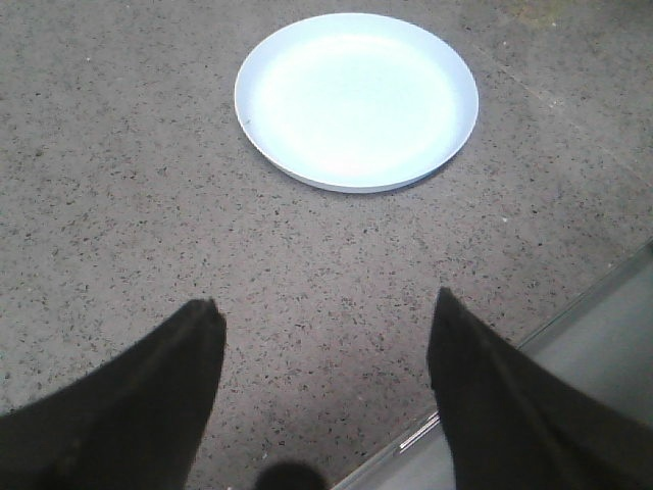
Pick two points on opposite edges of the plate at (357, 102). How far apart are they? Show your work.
Physical size ≈ 18.1 cm
Edge pixels: (235, 103), (478, 103)
Size in the image = 478 − 235 = 243 px
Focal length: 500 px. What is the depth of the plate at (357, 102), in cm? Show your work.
Distance = focal length × physical size ÷ size in the image = 500 × 18.1 ÷ 243 = 37.2 cm
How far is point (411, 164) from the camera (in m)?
0.36
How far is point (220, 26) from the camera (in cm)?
44.9
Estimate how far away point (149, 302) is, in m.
0.30
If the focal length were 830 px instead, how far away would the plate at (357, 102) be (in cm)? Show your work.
Distance = focal length × physical size ÷ size in the image = 830 × 18.1 ÷ 243 = 61.8 cm
